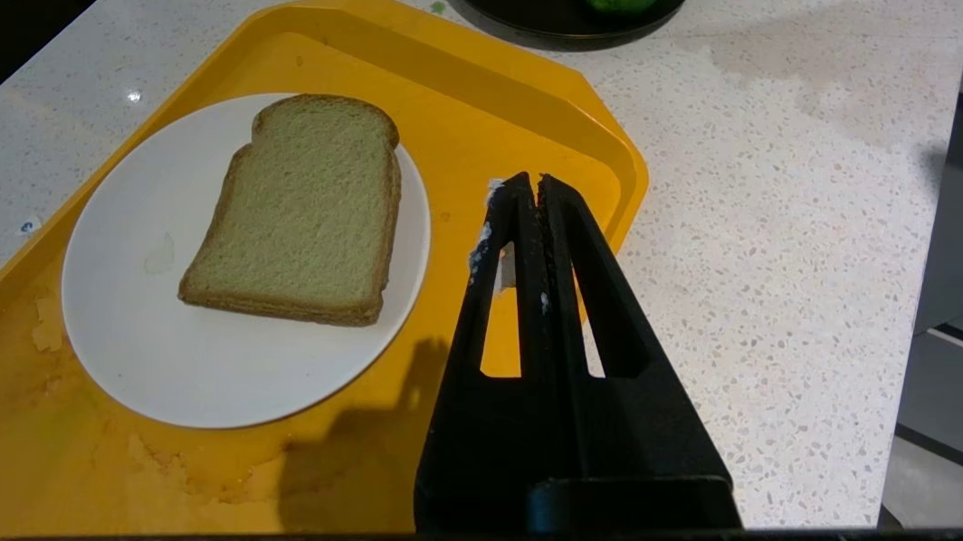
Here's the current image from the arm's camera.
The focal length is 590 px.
<question>Where is the black plate located at (541, 8) relative to the white plate located at (204, 367) in the image, left or right?</question>
<answer>right</answer>
<question>quick one: does the bread move right or left to get to the yellow tray located at (31, 460)?</question>
<answer>left</answer>
<question>Is a gripper opening of 81 millimeters too small to fit around the bread? Reply YES or NO.</question>
<answer>YES</answer>
